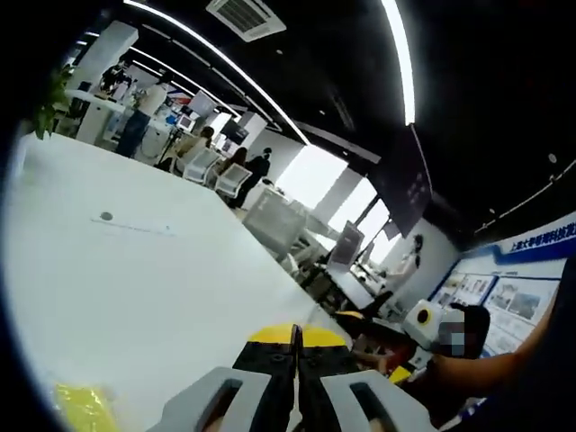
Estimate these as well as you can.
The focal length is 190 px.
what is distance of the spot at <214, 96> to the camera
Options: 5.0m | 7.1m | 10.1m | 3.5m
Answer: 5.0m
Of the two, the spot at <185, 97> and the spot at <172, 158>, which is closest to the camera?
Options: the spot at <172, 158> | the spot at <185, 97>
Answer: the spot at <172, 158>
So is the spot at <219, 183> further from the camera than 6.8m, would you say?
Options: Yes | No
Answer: No
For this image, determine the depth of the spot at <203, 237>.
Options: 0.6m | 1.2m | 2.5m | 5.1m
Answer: 0.6m
